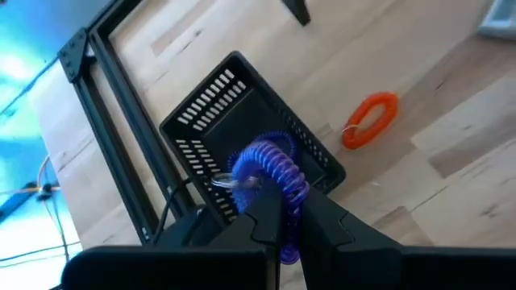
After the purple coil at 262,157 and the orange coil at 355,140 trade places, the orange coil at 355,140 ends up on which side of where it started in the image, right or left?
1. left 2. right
1.
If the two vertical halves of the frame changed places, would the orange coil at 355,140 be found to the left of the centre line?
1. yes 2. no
1.
